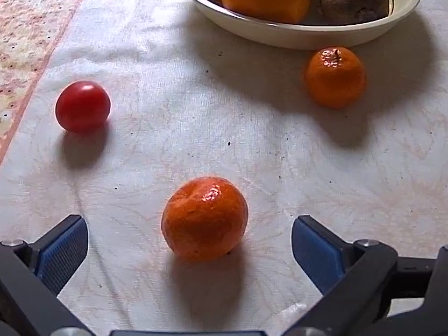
Across, is the tangerine near (206, 217) bigger than 2.1 cm? Return JSON.
Answer:
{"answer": true}
What's the distance to the tangerine near (206, 217) from the camera position? Answer in centimetres. Return JSON.
Answer:
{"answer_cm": 16.6}
